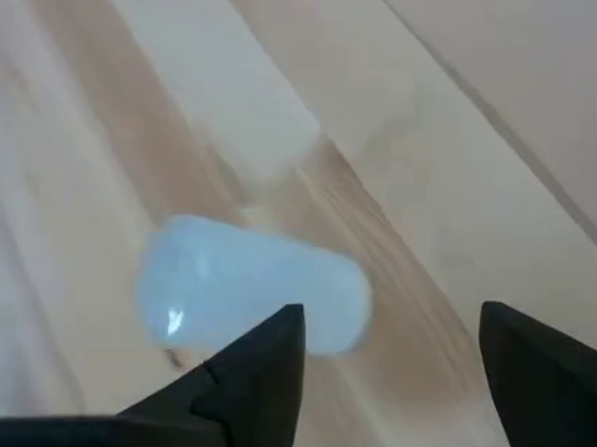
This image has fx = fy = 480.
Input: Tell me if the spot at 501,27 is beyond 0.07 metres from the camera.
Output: yes
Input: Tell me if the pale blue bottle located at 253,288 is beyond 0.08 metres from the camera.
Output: yes
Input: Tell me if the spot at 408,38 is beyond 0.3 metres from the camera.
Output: no
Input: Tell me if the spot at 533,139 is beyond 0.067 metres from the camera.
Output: yes
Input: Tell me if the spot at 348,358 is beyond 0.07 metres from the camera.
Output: yes
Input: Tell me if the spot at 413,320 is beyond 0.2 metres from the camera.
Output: no
